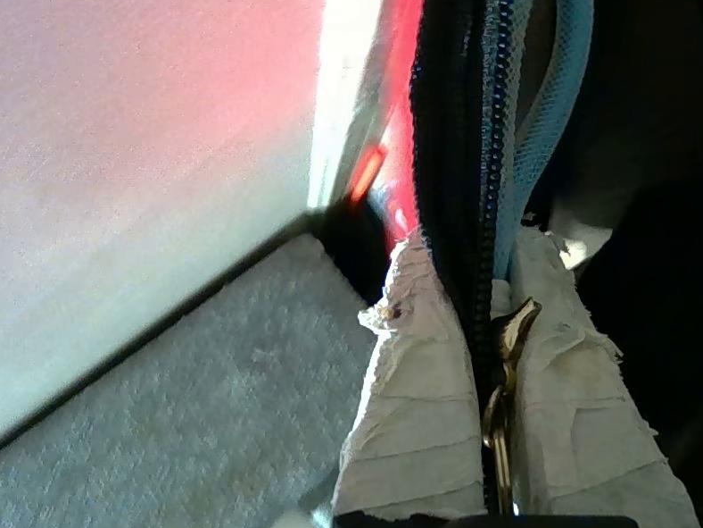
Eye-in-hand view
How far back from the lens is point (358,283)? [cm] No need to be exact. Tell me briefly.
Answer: Measured from the camera, point (358,283) is 76 cm away.
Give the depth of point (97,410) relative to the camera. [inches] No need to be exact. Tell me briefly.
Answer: Point (97,410) has a depth from the camera of 27 in.
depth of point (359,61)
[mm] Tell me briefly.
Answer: The estimated depth of point (359,61) from the camera is 377 mm.
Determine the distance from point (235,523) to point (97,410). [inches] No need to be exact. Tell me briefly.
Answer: Measured in 3D, the distance from point (235,523) to point (97,410) is 8 in.
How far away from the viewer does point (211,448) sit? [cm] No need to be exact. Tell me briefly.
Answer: In this image, the depth of point (211,448) is roughly 69 cm.
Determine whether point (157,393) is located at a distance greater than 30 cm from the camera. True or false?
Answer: True.
